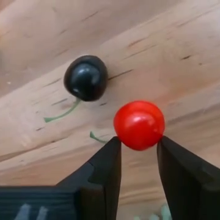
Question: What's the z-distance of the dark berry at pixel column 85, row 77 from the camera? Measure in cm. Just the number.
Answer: 10.3

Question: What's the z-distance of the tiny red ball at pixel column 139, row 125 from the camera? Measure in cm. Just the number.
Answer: 9.7

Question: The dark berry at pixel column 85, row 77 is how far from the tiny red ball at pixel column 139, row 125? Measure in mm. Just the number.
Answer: 37

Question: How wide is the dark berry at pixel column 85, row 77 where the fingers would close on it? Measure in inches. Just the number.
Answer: 0.9

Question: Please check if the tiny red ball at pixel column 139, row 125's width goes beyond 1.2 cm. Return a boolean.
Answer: True

